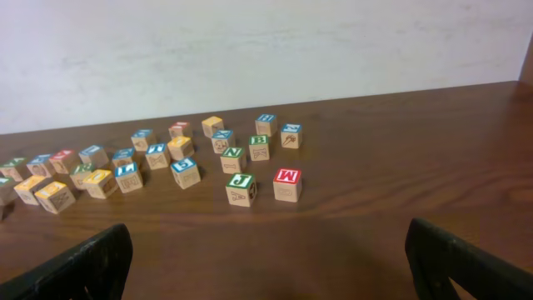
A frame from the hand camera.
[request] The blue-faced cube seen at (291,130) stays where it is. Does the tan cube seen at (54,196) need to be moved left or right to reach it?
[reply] right
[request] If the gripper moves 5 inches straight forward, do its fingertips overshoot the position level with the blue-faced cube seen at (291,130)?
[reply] nope
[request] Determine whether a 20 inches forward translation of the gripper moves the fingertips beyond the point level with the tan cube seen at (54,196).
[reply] yep
